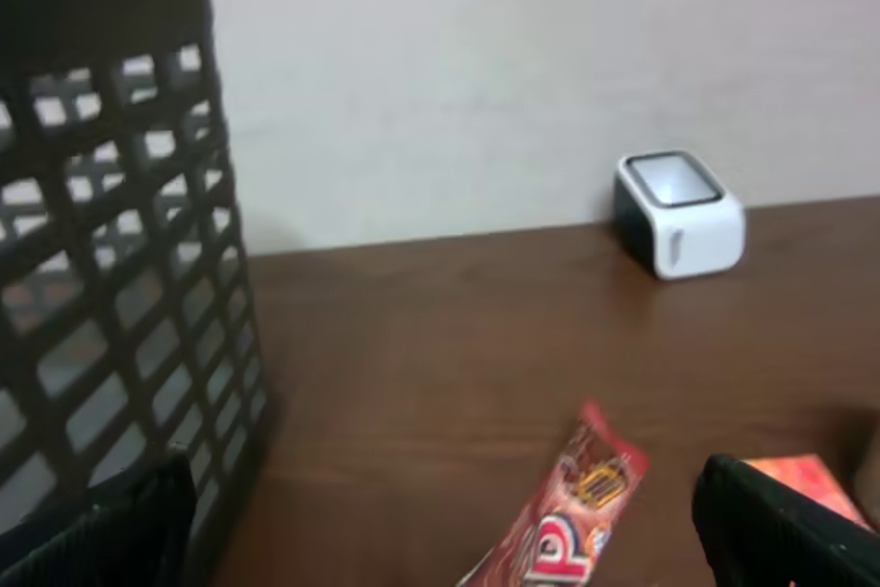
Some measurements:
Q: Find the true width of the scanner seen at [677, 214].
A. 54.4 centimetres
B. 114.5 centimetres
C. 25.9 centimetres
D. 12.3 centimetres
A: D
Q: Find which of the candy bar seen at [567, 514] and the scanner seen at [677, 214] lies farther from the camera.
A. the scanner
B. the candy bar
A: A
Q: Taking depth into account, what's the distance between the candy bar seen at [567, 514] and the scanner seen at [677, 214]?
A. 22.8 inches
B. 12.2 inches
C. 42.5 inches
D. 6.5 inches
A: B
